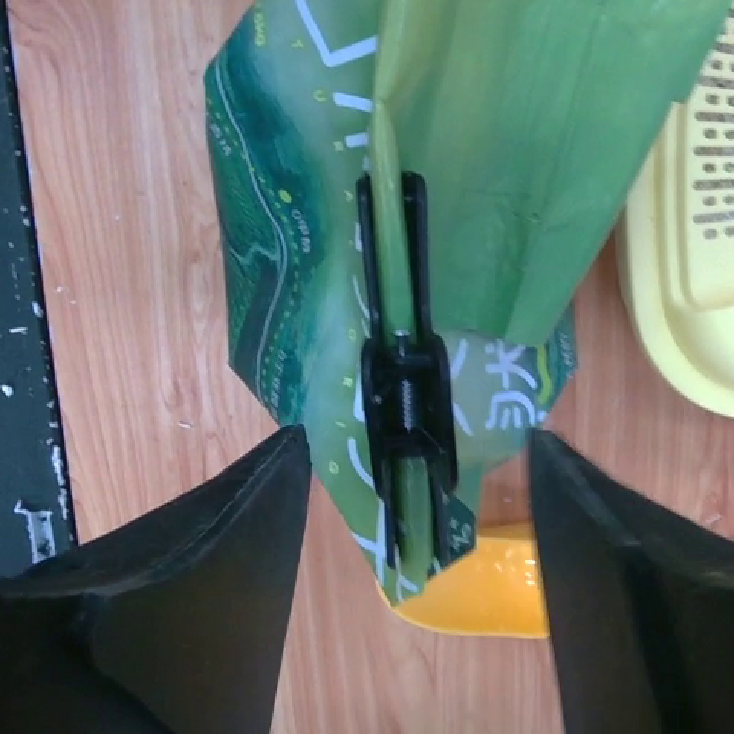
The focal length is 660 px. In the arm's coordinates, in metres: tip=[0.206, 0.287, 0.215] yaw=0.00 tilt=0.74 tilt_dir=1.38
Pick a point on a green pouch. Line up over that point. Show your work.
Green pouch: pixel (505, 98)
Where the gripper would land: (393, 440)
Offset right in the image ≈ 0.033 m
Offset up in the image ≈ 0.081 m
Image right, in the arm's axes = (cos(yaw), sin(yaw)) = (cos(0.00), sin(0.00)) = (1.000, 0.000)
Image up, in the arm's axes = (-sin(yaw), cos(yaw)) = (0.000, 1.000)
Move = offset right × image right + offset up × image up = 0.033 × (1.000, 0.000) + 0.081 × (0.000, 1.000) = (0.033, 0.081) m
Goal = tip + move = (0.206, 0.287) + (0.033, 0.081) = (0.239, 0.368) m
Distance to move = √(0.033² + 0.081²) = 0.087 m
Lined up before the move (within 0.02 m)? 0.087 ≥ 0.02, so no
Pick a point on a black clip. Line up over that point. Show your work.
Black clip: pixel (405, 358)
Where the gripper would land: (393, 440)
Offset right in the image ≈ 0.003 m
Offset up in the image ≈ 0.019 m
Image right, in the arm's axes = (cos(yaw), sin(yaw)) = (cos(0.00), sin(0.00)) = (1.000, 0.000)
Image up, in the arm's axes = (-sin(yaw), cos(yaw)) = (0.000, 1.000)
Move = offset right × image right + offset up × image up = 0.003 × (1.000, 0.000) + 0.019 × (0.000, 1.000) = (0.003, 0.019) m
Goal = tip + move = (0.206, 0.287) + (0.003, 0.019) = (0.209, 0.306) m
Distance to move = √(0.003² + 0.019²) = 0.019 m
Lined up before the move (within 0.02 m)? 0.019 < 0.02, so yes
